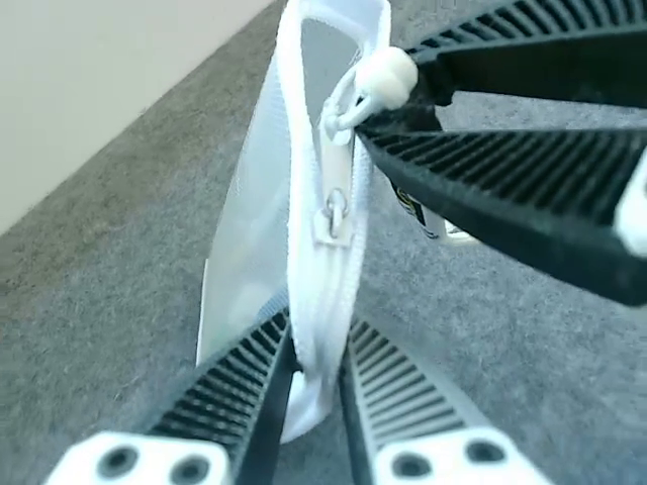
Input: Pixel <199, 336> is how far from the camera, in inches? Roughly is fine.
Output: 12
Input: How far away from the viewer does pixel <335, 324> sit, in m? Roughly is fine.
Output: 0.12
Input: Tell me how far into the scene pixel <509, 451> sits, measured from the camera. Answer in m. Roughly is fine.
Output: 0.07
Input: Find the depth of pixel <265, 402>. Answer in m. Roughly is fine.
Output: 0.09
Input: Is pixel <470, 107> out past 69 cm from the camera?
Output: No
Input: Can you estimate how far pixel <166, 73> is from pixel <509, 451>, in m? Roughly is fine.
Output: 0.49
